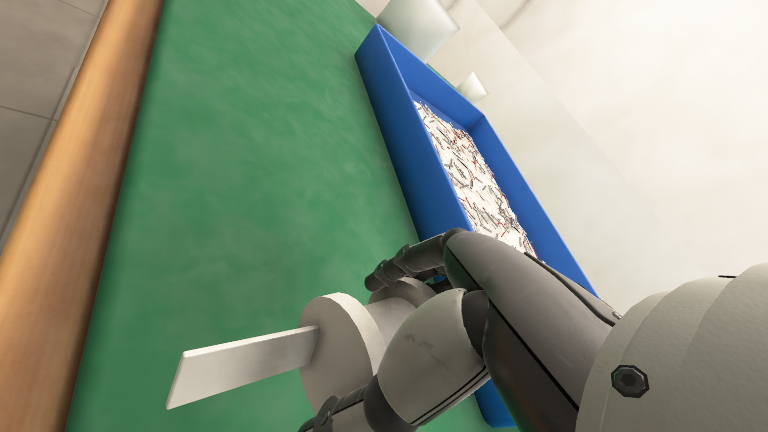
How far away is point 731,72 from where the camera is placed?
1251 millimetres

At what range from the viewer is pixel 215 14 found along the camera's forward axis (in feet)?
1.296

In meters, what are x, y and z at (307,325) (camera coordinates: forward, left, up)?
(0.147, 0.041, -0.059)

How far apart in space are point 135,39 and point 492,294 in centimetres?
48.1

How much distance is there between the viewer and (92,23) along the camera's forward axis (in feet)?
3.536

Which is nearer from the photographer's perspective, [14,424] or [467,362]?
[467,362]

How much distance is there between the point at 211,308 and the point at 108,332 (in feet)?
0.179

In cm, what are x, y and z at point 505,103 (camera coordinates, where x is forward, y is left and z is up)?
(150.9, -67.1, 62.1)

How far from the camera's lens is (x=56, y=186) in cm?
21.4

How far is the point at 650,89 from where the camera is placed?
4.741 feet

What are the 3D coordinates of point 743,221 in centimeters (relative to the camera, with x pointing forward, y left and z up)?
(116.4, -153.1, -2.3)

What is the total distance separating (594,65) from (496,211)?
1614 millimetres

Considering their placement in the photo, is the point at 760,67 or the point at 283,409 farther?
the point at 760,67

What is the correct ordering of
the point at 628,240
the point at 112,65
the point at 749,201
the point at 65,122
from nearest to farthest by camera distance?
the point at 65,122
the point at 112,65
the point at 628,240
the point at 749,201

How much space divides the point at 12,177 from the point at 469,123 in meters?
1.332

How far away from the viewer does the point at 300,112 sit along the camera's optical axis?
40.9cm

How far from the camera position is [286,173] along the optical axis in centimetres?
32.7

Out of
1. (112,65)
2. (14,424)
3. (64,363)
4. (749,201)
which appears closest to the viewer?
(14,424)

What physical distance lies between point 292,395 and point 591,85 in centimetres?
215.3

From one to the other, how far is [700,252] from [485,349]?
1.838 m

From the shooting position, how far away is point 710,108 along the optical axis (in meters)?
1.281

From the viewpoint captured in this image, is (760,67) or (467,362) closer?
(467,362)

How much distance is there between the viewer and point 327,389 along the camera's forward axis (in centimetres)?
13.3
